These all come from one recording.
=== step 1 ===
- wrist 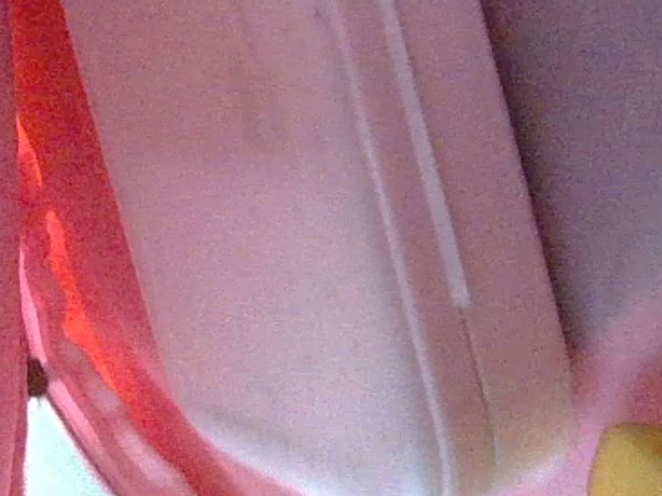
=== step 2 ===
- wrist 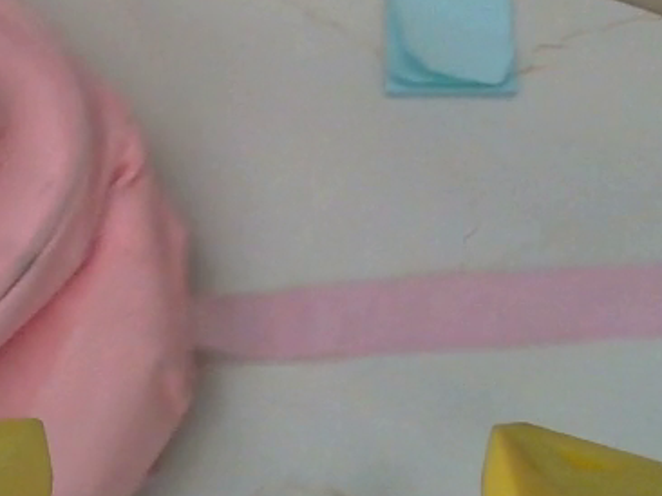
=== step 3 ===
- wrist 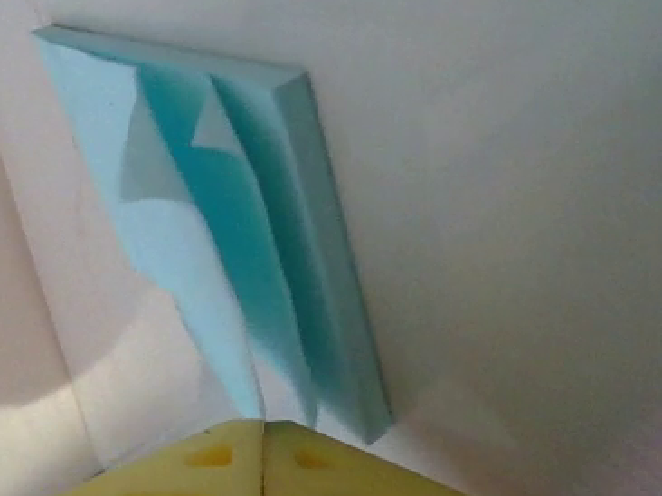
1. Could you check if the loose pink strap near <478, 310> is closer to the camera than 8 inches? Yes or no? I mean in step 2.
no
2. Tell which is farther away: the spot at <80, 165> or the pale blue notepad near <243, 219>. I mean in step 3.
the spot at <80, 165>
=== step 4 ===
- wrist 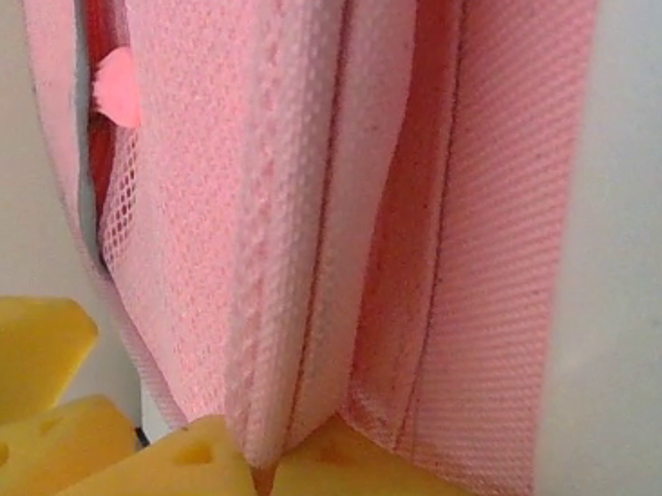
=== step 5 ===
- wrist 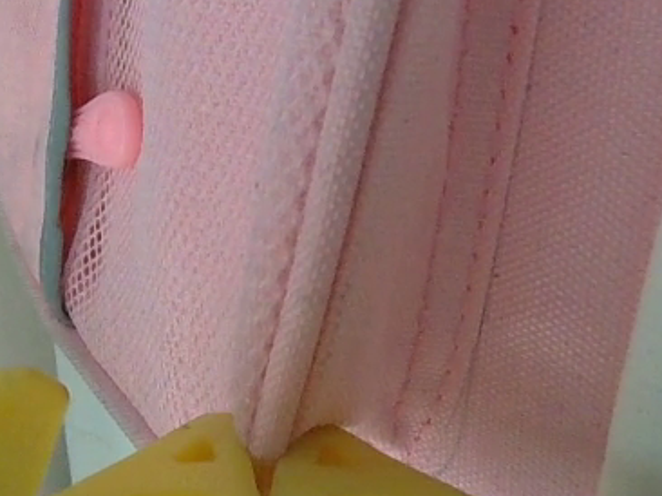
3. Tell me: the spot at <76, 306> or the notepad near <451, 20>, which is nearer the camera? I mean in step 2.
the spot at <76, 306>
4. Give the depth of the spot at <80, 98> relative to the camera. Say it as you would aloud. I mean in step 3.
five inches
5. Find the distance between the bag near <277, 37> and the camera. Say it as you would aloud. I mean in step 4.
two inches
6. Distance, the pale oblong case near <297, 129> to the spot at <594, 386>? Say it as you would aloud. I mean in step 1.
two inches
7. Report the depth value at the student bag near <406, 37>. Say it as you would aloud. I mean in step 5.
three inches
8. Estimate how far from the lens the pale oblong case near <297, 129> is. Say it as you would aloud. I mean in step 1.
three inches
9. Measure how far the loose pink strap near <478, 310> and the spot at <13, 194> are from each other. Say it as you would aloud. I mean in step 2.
six inches
